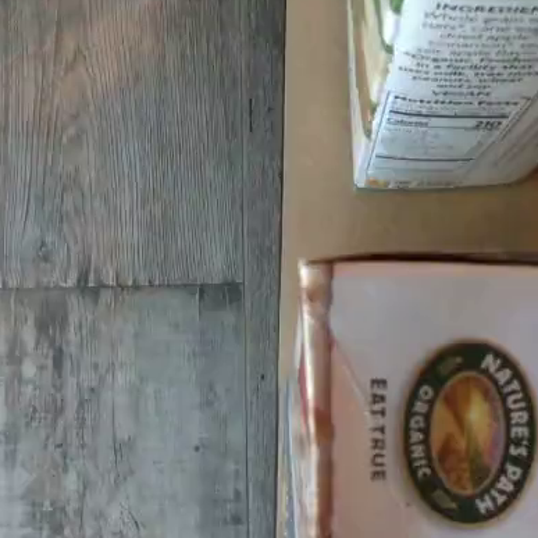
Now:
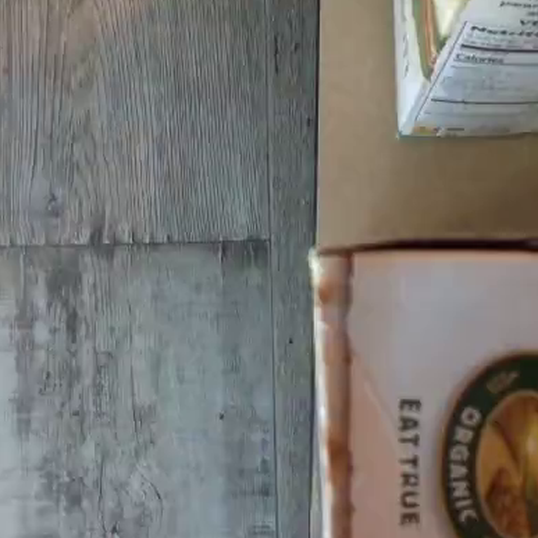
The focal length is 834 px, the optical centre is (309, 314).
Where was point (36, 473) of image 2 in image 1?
[21, 502]
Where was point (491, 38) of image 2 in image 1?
[412, 105]
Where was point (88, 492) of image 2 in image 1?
[69, 521]
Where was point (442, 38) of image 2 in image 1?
[374, 104]
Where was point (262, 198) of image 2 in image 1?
[236, 244]
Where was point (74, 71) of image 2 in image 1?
[65, 129]
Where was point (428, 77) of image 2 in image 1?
[369, 137]
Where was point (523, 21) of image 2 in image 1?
[435, 92]
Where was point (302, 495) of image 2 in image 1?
[272, 523]
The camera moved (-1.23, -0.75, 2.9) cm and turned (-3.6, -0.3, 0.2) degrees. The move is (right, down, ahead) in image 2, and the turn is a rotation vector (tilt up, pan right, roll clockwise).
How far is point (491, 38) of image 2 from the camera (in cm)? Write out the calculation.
Match in image 1: (412, 105)
Lens distortion: small
Without the rotation = (412, 105) rotated by (3.6, 0.3, -0.2) degrees = (418, 48)
Parallax in x = 418 - 491 = -73 px
Pixels from centre = 418 - 309 = 109 px
Depth = (focal length × move right - pixels from centre × move ahead) / parallax = (834 × (-1.23) - 109 × 2.9) / (-73) = (-1025.82 - 316.1) / (-73) = -1341.92 / (-73) = 18.4 cm
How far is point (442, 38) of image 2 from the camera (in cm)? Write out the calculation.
Match in image 1: (374, 104)
Lens distortion: small
Without the rotation = (374, 104) rotated by (3.6, 0.3, -0.2) degrees = (379, 47)
Parallax in x = 379 - 442 = -63 px
Pixels from centre = 379 - 309 = 70 px
Depth = (focal length × move right - pixels from centre × move ahead) / parallax = (834 × (-1.23) - 70 × 2.9) / (-63) = (-1025.82 - 203) / (-63) = -1228.82 / (-63) = 19.5 cm
